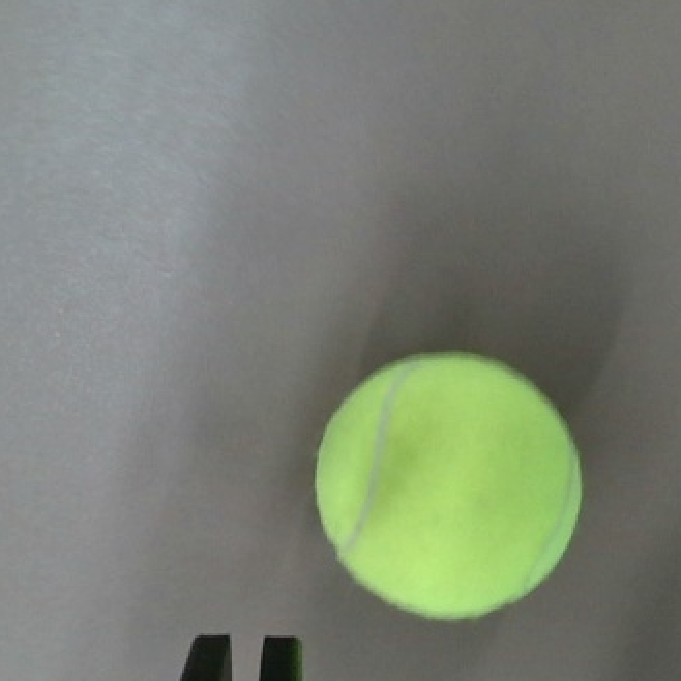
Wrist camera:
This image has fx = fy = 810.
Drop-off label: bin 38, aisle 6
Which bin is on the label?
Bin 38
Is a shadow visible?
Yes, there is a shadow visible.
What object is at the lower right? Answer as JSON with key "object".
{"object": "tennis ball"}
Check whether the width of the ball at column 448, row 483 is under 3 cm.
No
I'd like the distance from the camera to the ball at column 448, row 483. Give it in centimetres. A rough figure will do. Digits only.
16
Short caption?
Tennis ball on a gray surface
